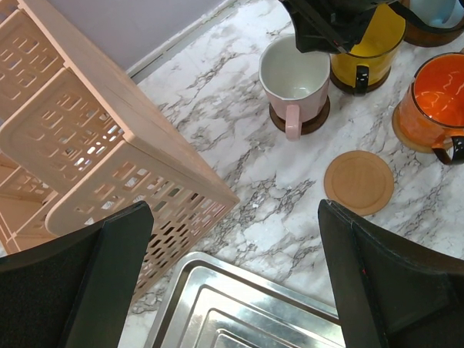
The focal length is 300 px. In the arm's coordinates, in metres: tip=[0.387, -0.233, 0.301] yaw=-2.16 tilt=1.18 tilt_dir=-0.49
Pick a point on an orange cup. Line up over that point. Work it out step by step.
Orange cup: pixel (447, 100)
Going straight down, the gripper lands at: (287, 241)
Error right in the picture: about 0.221 m
Error up in the picture: about 0.177 m
Picture right, in the arm's axes = (cos(yaw), sin(yaw)) = (cos(-2.16), sin(-2.16)) = (-0.556, -0.831)
Picture up, in the arm's axes = (-sin(yaw), cos(yaw)) = (0.831, -0.556)
Move = error right * picture right + error up * picture up = 0.221 * (-0.556, -0.831) + 0.177 * (0.831, -0.556) = (0.024, -0.282) m
Target = tip + move = (0.387, -0.233) + (0.024, -0.282) = (0.411, -0.515) m
Length of the move = sqrt(0.024^2 + (-0.282)^2) = 0.283 m
Lined up already (within 0.02 m)? 0.283 >= 0.02, so no
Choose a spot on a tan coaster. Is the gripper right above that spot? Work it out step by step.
Tan coaster: pixel (358, 181)
Going straight down, the gripper lands at: (287, 241)
Error right in the picture: about 0.100 m
Error up in the picture: about 0.078 m
Picture right, in the arm's axes = (cos(yaw), sin(yaw)) = (cos(-2.16), sin(-2.16)) = (-0.556, -0.831)
Picture up, in the arm's axes = (-sin(yaw), cos(yaw)) = (0.831, -0.556)
Move = error right * picture right + error up * picture up = 0.100 * (-0.556, -0.831) + 0.078 * (0.831, -0.556) = (0.009, -0.126) m
Target = tip + move = (0.387, -0.233) + (0.009, -0.126) = (0.396, -0.359) m
Length of the move = sqrt(0.009^2 + (-0.126)^2) = 0.126 m
Lined up (within 0.02 m)? 0.126 >= 0.02, so no
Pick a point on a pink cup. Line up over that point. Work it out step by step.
Pink cup: pixel (295, 76)
Going straight down, the gripper lands at: (287, 241)
Error right in the picture: about 0.026 m
Error up in the picture: about 0.201 m
Picture right, in the arm's axes = (cos(yaw), sin(yaw)) = (cos(-2.16), sin(-2.16)) = (-0.556, -0.831)
Picture up, in the arm's axes = (-sin(yaw), cos(yaw)) = (0.831, -0.556)
Move = error right * picture right + error up * picture up = 0.026 * (-0.556, -0.831) + 0.201 * (0.831, -0.556) = (0.153, -0.133) m
Target = tip + move = (0.387, -0.233) + (0.153, -0.133) = (0.540, -0.366) m
Length of the move = sqrt(0.153^2 + (-0.133)^2) = 0.203 m
Lined up already (within 0.02 m)? 0.203 >= 0.02, so no
